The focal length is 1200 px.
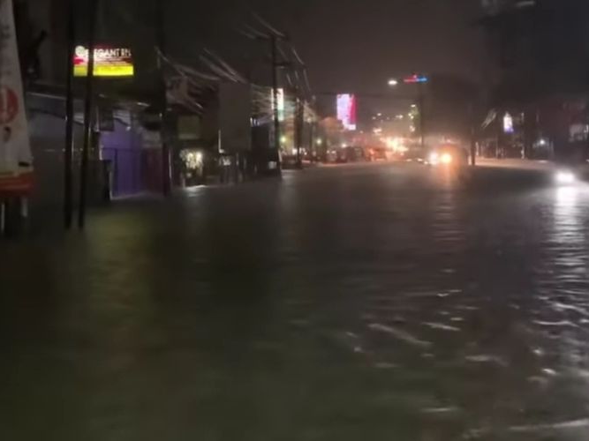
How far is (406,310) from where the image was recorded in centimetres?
982

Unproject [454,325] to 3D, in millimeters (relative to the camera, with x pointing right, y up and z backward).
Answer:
(1202, -794, -9000)

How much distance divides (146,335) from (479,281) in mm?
4406

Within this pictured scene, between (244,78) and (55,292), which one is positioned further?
(244,78)

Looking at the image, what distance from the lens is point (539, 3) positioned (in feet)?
162

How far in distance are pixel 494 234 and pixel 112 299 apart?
8.63 m

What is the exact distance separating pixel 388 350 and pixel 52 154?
2104 cm

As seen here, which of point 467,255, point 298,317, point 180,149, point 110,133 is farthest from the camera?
point 180,149

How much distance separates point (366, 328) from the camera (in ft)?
29.2

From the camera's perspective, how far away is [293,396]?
6.46 meters

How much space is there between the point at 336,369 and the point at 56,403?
1.75 m

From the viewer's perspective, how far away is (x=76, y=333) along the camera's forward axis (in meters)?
8.72

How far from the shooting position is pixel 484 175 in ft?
164

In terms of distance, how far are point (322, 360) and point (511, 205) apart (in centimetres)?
1918

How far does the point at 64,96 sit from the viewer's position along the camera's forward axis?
86.2ft

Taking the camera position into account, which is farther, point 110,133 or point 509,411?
point 110,133

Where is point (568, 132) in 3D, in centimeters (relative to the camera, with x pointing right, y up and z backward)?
(1571, 504, -6873)

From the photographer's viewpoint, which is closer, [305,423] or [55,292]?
[305,423]

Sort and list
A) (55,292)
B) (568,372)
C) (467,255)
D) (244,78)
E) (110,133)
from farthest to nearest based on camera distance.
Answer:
(244,78) > (110,133) > (467,255) > (55,292) > (568,372)

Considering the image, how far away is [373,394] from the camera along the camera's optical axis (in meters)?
6.49

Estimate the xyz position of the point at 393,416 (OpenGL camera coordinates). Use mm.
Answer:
(493, -980, -5968)

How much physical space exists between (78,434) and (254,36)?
59.3 m

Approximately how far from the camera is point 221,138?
58.2 m
